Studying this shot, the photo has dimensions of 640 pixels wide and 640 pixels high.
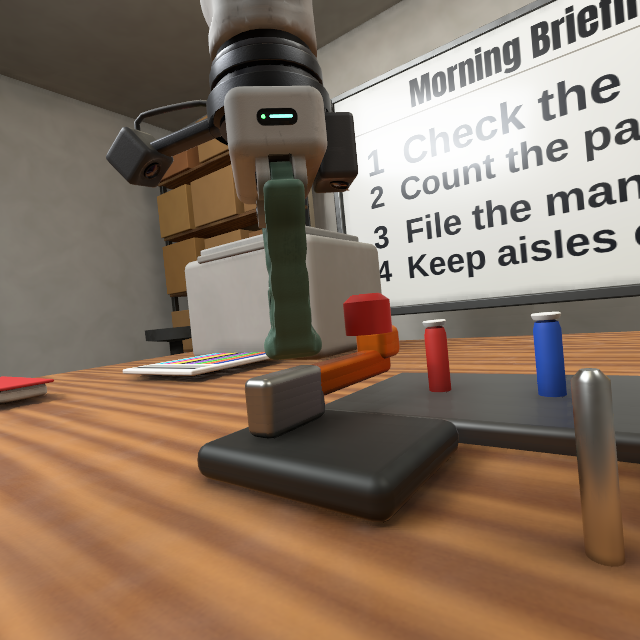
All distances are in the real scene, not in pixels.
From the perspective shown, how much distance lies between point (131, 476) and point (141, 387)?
0.587 m

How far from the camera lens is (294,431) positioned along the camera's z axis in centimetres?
34.7

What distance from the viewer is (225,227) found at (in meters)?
4.309

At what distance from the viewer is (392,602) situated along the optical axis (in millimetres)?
178

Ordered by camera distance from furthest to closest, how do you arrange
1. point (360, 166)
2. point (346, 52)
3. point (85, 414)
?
1. point (346, 52)
2. point (360, 166)
3. point (85, 414)

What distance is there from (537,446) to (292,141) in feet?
0.975

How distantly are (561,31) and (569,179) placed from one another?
68.0 centimetres

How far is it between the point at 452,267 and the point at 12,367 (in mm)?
4055

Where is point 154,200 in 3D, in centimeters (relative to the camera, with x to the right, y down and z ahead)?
(-210.1, -151.7, 516.2)

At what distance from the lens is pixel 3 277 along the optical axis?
12.619ft

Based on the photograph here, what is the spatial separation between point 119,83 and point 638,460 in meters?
5.280

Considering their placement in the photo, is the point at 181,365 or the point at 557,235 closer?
the point at 181,365

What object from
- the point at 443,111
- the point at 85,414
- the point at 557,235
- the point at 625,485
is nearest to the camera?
the point at 625,485

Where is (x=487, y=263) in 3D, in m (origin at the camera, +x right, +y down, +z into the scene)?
(0.888, -0.299, 2.154)

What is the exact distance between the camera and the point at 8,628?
185 millimetres

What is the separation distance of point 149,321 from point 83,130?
224.3 cm

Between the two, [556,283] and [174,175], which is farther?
[174,175]

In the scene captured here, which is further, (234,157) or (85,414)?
(85,414)

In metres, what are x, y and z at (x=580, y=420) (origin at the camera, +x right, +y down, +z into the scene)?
(0.122, 0.047, 0.191)

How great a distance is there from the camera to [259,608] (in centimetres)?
18.2

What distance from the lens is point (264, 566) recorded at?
0.212 m

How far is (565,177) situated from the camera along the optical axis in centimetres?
191.9

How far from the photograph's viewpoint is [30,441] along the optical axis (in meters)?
0.520
